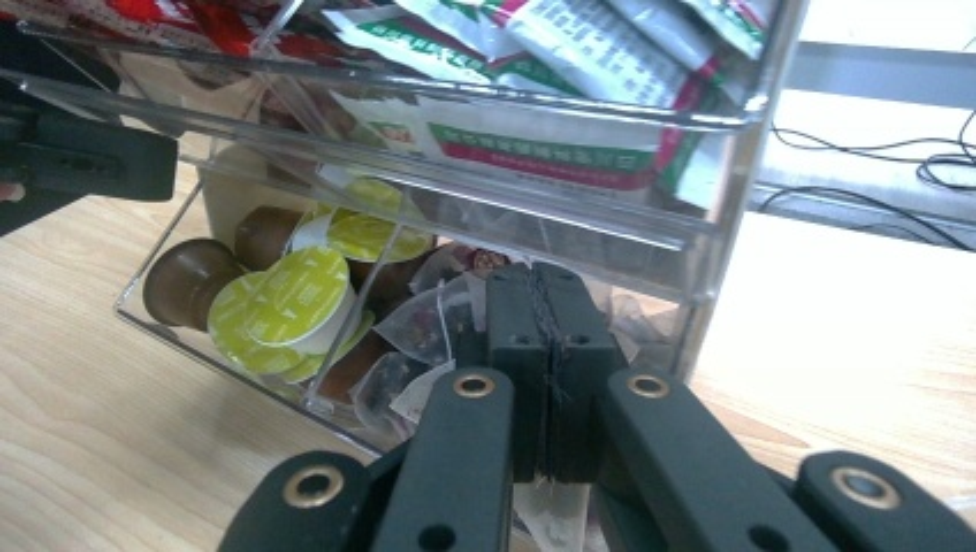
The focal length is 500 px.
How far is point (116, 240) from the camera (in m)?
0.441
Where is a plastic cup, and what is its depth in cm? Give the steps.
Pixel: (194, 270)
Opposite edges: (156, 260), (214, 298)
Apparent span = √((214 − 156)² + (298 − 260)²) = 69 px
Physical span ≈ 3.7 cm
Distance from the camera = focal length × physical span ÷ apparent span = 500 × 3.7 ÷ 69 = 26.8 cm
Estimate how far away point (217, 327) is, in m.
0.235
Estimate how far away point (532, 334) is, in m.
0.084
